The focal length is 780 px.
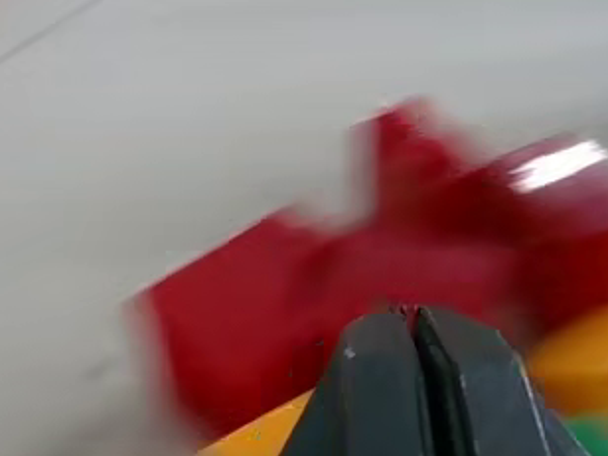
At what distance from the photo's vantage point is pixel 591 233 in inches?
5.83

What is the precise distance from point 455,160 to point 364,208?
0.110 ft

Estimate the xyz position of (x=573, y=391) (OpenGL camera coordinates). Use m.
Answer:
(0.048, -0.029, -0.135)

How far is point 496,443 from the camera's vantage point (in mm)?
65

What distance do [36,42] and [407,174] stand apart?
7.98 inches

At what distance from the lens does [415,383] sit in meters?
0.071

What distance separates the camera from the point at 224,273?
0.157m

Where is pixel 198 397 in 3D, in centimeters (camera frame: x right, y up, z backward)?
(-2.0, -3.2, -14.6)

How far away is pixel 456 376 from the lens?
0.072 m

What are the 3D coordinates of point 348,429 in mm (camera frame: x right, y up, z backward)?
(4, -17, -66)

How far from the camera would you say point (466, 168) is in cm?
17.3

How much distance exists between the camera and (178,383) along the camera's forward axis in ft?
0.496

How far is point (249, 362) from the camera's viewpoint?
13.7cm

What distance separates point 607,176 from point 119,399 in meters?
0.110

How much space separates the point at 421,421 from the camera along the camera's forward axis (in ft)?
0.221

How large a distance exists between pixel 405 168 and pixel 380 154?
0.011 metres
